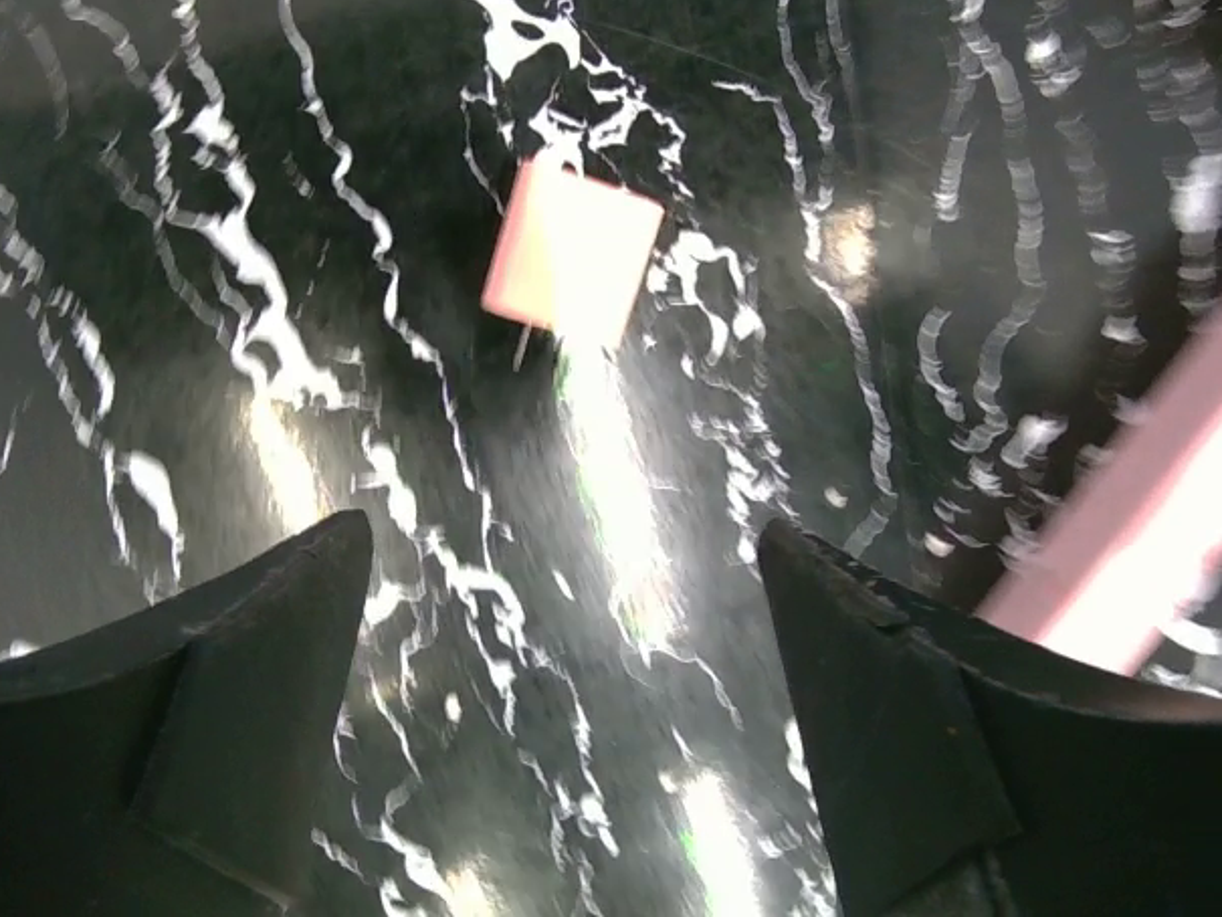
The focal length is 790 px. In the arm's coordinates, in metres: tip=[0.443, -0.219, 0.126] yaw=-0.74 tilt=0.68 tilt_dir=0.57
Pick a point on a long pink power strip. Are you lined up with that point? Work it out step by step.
Long pink power strip: pixel (1130, 548)
Spot straight below the gripper: (503, 428)
Gap right in the image ≈ 0.205 m
Gap up in the image ≈ -0.039 m
Image right, in the arm's axes = (cos(yaw), sin(yaw)) = (cos(-0.74), sin(-0.74)) = (0.738, -0.674)
Image up, in the arm's axes = (-sin(yaw), cos(yaw)) = (0.674, 0.738)
Move = gap right × image right + gap up × image up = 0.205 × (0.738, -0.674) + (-0.039) × (0.674, 0.738) = (0.125, -0.167) m
New position = tip + move = (0.443, -0.219) + (0.125, -0.167) = (0.568, -0.386) m
Length of the move = √(0.125² + (-0.167)²) = 0.209 m
Lined up (within 0.02 m)? 0.209 ≥ 0.02, so no
